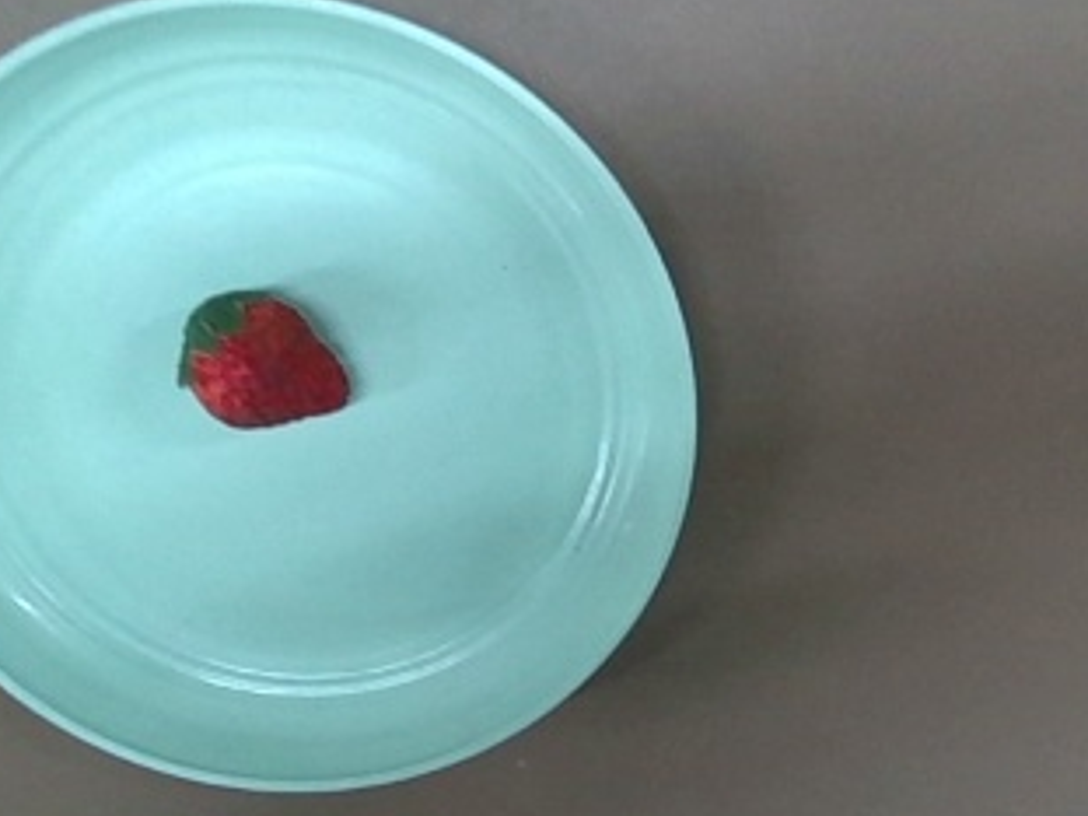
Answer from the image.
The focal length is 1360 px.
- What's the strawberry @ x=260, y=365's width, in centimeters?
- 3.5 centimeters or so.
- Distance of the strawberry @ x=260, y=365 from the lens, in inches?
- The depth is 12.3 inches.
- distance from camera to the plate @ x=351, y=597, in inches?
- I'd say 14.2 inches.
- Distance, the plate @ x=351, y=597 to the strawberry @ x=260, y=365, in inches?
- They're about 2.9 inches apart.
